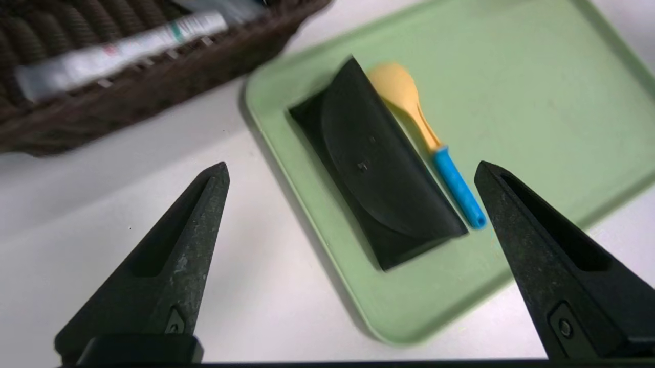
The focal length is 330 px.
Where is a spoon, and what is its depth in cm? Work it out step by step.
Location: (392, 81)
Edge pixels: (380, 64), (479, 206)
Size in pixels = sqrt((479 - 380)**2 + (206 - 64)**2) = 173 px
True size ~ 15.8 cm
Depth = focal length * true size / size in pixels = 330 * 15.8 / 173 = 30.1 cm
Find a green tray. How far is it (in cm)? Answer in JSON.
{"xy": [535, 83], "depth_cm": 33.1}
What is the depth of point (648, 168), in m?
0.32
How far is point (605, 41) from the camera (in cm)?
35.2
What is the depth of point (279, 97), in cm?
29.9
